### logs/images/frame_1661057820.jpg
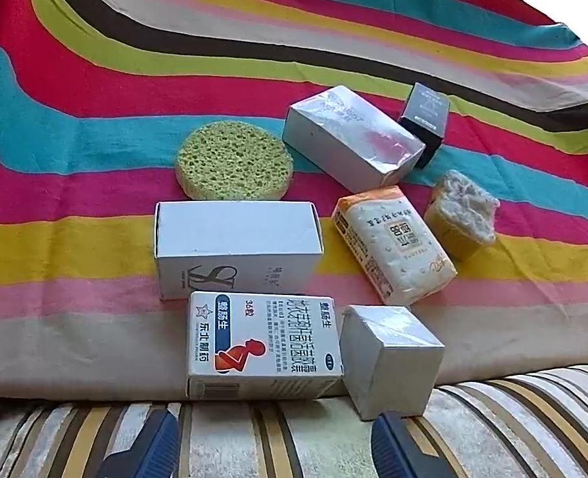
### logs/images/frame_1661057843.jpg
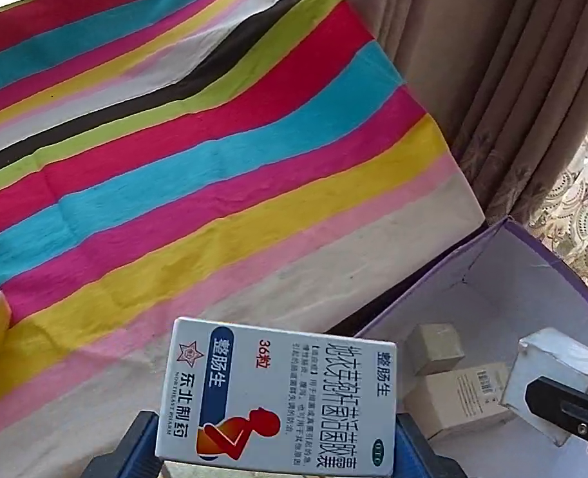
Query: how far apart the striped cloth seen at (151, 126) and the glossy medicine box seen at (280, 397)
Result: 0.386 m
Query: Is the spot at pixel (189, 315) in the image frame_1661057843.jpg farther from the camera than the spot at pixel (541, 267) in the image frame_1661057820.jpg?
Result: no
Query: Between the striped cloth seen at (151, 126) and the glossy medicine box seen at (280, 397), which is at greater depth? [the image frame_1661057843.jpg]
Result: the striped cloth
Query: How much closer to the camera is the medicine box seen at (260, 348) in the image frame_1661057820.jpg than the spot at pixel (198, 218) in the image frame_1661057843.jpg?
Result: 0.154 m
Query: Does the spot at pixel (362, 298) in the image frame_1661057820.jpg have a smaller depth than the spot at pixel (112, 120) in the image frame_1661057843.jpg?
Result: yes
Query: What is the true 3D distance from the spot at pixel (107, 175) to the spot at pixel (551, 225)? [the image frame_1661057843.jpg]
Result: 1.175 m
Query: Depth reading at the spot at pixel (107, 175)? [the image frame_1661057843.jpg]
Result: 0.341 m
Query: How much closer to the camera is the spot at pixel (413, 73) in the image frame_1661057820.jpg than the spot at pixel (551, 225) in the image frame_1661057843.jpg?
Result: 0.572 m
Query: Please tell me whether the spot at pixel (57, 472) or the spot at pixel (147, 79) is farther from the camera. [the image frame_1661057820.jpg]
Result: the spot at pixel (147, 79)
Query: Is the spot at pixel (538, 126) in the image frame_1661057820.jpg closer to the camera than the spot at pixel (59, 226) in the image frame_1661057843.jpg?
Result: no
